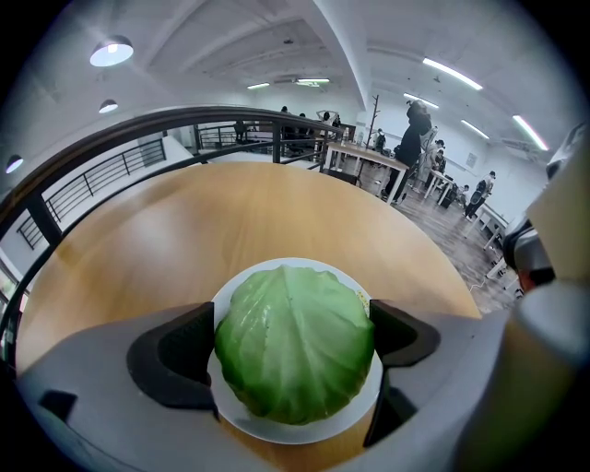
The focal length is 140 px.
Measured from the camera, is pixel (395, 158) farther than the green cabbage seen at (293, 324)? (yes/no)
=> Yes.
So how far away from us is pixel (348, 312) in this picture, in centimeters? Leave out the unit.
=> 8.2
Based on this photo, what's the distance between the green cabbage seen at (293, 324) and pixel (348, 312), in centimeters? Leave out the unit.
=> 3.8
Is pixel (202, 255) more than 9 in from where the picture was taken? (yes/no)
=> No.
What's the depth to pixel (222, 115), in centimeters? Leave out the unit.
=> 54.0
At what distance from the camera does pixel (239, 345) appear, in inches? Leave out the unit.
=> 2.6
